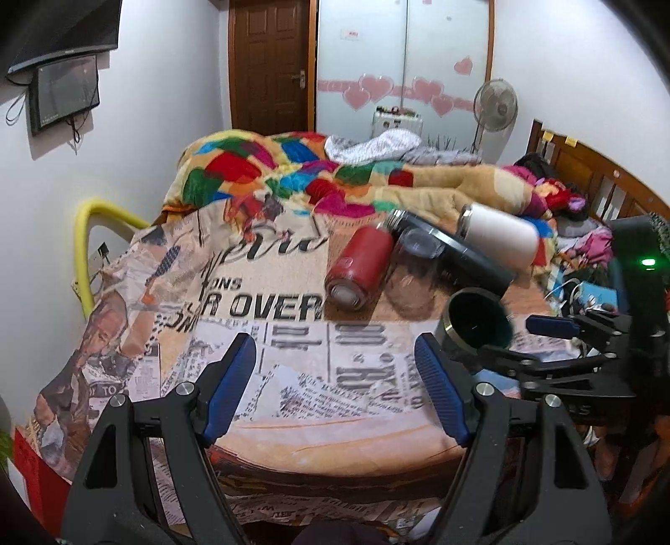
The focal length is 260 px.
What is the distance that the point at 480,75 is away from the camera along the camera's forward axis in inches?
59.21

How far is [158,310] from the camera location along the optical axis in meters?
0.403

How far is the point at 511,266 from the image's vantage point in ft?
1.159

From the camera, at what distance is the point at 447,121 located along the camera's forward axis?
1832mm

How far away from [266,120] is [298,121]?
14.01 inches

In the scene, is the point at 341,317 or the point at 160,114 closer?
the point at 341,317

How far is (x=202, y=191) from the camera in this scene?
2.145ft

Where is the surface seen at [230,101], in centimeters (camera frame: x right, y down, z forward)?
(-112.9, -181.2, 217.3)

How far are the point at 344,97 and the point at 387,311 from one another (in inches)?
80.98

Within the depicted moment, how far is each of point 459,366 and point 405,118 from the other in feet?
6.306

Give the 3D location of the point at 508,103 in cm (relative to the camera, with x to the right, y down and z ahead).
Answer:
(123.6, -119.3, 124.3)

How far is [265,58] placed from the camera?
1.897 m

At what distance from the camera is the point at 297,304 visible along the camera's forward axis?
1.067 ft

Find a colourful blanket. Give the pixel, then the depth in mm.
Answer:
(293, 168), 891 mm

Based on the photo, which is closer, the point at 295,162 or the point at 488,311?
the point at 488,311

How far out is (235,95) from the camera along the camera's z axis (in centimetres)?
213.4

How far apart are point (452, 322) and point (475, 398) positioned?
17.4cm

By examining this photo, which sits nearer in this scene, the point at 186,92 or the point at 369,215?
the point at 369,215
